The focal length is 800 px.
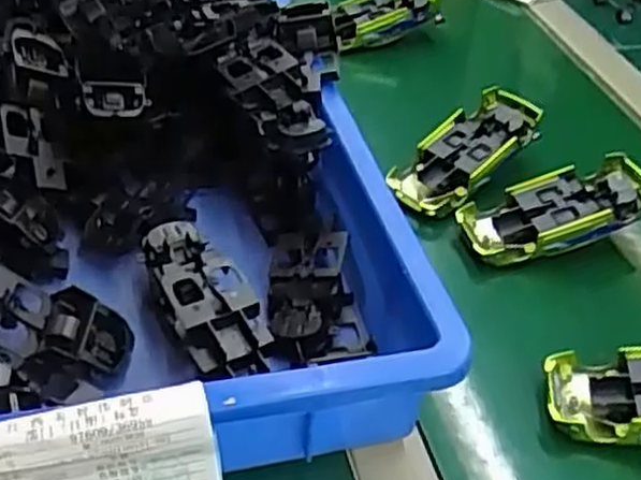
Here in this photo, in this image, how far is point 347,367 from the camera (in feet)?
1.16

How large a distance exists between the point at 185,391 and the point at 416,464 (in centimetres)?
13.9

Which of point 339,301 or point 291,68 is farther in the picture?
point 291,68

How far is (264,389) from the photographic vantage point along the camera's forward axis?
13.38 inches

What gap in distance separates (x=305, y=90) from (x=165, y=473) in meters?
0.27

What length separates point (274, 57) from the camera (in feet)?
1.69

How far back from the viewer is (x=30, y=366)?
402 millimetres

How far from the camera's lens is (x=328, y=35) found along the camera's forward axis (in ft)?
1.87

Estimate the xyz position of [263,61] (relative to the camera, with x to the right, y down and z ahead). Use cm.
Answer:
(-3.7, -11.5, 51.3)

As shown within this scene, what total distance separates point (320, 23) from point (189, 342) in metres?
0.26

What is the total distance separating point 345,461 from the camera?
1.336 ft

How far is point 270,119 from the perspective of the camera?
48.9 cm

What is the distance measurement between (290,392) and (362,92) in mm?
470

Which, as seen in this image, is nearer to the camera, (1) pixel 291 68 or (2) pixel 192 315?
(2) pixel 192 315

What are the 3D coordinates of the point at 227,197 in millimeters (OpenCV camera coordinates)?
(-63, -29, 539)

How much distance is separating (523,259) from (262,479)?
0.24 metres

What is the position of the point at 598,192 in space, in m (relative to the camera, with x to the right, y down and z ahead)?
(0.195, -0.033, 0.559)

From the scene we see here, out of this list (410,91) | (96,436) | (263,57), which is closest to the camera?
(96,436)

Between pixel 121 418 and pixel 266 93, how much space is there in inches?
9.26

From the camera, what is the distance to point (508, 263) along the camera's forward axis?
544 millimetres

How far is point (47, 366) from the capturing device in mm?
403

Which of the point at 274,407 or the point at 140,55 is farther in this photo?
the point at 140,55

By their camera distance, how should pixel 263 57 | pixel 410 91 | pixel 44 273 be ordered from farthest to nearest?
pixel 410 91 > pixel 263 57 > pixel 44 273
